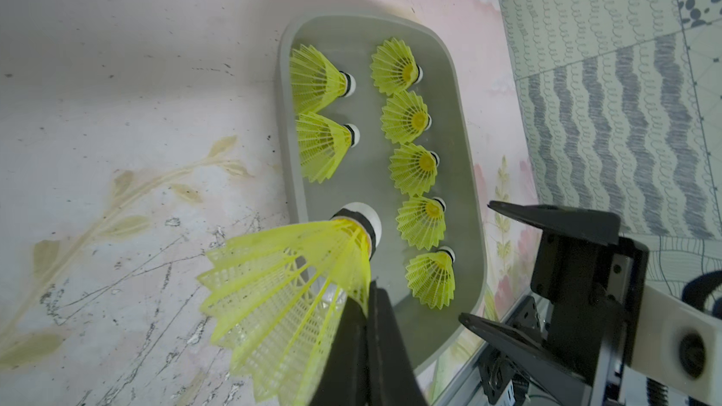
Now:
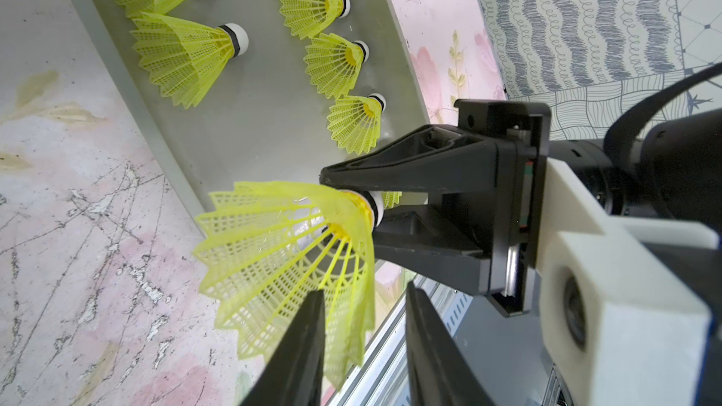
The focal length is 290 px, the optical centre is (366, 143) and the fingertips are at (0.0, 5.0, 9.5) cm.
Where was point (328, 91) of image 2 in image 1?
[403, 188]
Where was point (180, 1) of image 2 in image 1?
[326, 104]
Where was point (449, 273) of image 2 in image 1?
[559, 390]
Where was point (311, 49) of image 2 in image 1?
[398, 151]
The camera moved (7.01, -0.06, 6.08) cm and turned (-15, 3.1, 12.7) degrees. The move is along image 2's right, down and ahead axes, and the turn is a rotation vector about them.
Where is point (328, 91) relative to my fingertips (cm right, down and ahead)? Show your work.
Match in image 1: (403, 188)
Lens distortion: small
Without the rotation = (403, 188) rotated by (15, -3.1, -12.7) degrees = (388, 105)
Shift in x = 388 - 328 = 60 px
Pixels from centre = 388 - 366 = 22 px
Depth = (focal length * move right - pixels from centre * move ahead) / shift = (290 * 7.01 - 22 * 6.08) / 60 = (2032.9 - 133.76) / 60 = 1899.14 / 60 = 31.7 cm
Right of the camera ≈ -4.1 cm
Down from the camera ≈ -5.3 cm
Offset = (right, down, depth) - fingertips = (-4.1, -5.3, 31.7) - (0.0, 5.0, 9.5) = (-4.1, -10.3, 22.2) cm
Between the fingers? no
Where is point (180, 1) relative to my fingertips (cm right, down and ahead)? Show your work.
Match in image 1: (326, 104)
Lens distortion: small
Without the rotation = (326, 104) rotated by (15, -3.1, -12.7) degrees = (289, 35)
Shift in x = 289 - 180 = 109 px
Pixels from centre = 289 - 366 = -77 px
Depth = (focal length * move right - pixels from centre * move ahead) / shift = (290 * 7.01 - (-77) * 6.08) / 109 = (2032.9 - (-468.16)) / 109 = 2501.06 / 109 = 22.9 cm
Right of the camera ≈ -14.7 cm
Down from the camera ≈ -10.5 cm
Offset = (right, down, depth) - fingertips = (-14.7, -10.5, 22.9) - (0.0, 5.0, 9.5) = (-14.7, -15.5, 13.4) cm
Between the fingers? no
